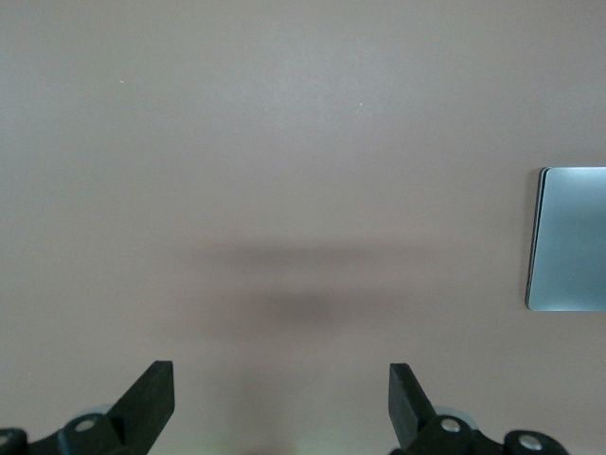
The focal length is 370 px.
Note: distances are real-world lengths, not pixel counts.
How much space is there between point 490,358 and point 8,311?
0.758 meters

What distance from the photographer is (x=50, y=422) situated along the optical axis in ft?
2.004

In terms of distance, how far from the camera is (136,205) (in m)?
0.533

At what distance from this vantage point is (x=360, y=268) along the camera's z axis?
541mm

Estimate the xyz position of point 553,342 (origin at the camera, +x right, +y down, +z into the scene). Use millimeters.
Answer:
(377, 169, 554)

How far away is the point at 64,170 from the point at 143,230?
0.140 metres

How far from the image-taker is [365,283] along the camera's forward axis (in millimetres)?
545

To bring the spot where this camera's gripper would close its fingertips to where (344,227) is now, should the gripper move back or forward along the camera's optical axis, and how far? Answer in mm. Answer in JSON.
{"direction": "forward", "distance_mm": 365}

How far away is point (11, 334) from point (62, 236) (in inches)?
7.51

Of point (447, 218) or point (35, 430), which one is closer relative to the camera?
point (447, 218)

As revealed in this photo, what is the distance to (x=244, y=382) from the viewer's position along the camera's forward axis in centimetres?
58.4

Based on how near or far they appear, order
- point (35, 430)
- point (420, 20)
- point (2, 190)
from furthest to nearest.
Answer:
point (35, 430)
point (2, 190)
point (420, 20)

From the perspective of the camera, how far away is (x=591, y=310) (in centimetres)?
53.8

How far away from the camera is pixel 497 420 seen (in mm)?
582

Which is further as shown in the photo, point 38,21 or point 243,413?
point 243,413

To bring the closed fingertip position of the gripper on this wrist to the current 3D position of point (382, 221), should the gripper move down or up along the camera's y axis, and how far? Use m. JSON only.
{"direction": "up", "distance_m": 0.077}

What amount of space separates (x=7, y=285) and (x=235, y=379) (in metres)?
0.383

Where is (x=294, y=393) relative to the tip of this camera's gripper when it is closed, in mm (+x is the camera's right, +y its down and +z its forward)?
(-7, 197, 421)

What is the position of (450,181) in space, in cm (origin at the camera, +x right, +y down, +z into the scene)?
(20.2, -7.0, 51.3)

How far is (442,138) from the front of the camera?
502 mm

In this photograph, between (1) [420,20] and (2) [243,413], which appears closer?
(1) [420,20]

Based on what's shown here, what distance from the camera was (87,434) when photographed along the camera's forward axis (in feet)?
0.326

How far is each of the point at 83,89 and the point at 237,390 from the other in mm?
499

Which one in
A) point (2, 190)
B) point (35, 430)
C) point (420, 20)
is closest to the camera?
point (420, 20)

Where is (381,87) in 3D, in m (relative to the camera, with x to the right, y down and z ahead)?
(0.101, -0.193, 0.491)

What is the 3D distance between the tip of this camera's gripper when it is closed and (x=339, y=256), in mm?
380

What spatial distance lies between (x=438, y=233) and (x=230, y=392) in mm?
409
